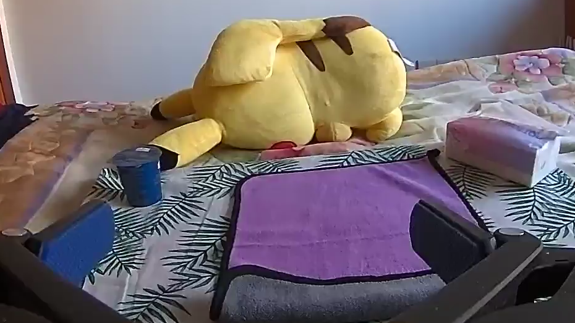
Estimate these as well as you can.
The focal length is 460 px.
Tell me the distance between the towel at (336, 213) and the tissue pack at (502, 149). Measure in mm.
The 3D distance between the towel at (336, 213) and the tissue pack at (502, 149) comes to 245 mm.
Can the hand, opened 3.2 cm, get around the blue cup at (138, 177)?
No.
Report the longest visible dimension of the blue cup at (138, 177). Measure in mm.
The true length of the blue cup at (138, 177), not its pixel size, is 82 mm.
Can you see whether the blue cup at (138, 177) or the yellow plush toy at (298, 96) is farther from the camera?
Of the two, the blue cup at (138, 177) and the yellow plush toy at (298, 96), the farther is the yellow plush toy.
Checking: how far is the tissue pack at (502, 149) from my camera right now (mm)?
In camera coordinates, the tissue pack at (502, 149) has a depth of 557 mm.
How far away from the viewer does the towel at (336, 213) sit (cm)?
The z-distance from the camera to the towel at (336, 213) is 53.0 cm.
